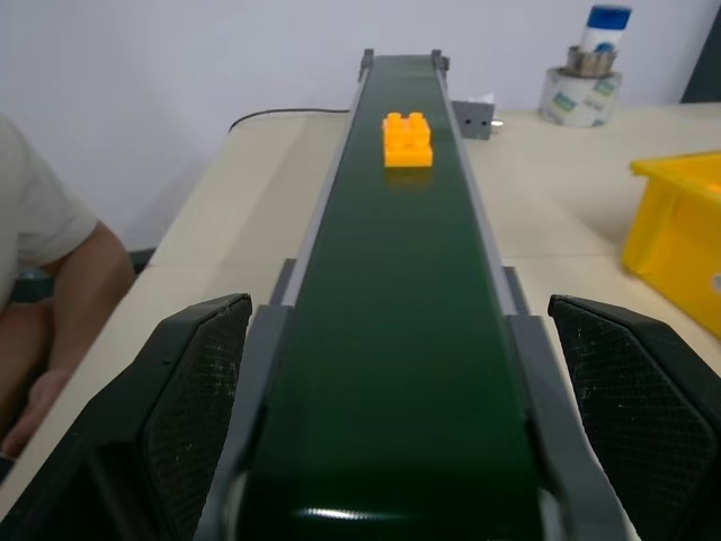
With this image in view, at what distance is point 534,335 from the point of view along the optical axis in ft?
0.49

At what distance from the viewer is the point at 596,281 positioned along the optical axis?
1.019ft

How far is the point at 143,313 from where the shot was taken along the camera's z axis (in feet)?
0.97

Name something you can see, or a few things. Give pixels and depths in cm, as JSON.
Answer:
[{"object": "block", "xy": [408, 139], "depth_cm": 28.3}]

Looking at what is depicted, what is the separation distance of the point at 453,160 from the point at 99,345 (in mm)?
248

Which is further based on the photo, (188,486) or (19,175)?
(19,175)

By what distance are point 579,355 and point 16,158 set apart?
24.81 inches

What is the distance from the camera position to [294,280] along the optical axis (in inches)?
7.11

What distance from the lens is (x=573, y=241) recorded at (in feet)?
1.17

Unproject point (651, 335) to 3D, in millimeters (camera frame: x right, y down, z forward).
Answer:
(47, 10, 73)

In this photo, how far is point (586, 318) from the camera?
0.09 meters

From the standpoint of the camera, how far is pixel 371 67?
0.58 meters

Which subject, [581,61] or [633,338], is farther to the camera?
[581,61]

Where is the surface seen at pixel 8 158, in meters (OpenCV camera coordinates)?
(-0.402, -0.131, 0.500)

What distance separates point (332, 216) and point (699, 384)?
17.9cm

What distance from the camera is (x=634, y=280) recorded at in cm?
31.1

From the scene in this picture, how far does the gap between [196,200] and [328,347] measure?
0.34m

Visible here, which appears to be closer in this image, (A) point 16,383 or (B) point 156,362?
(B) point 156,362
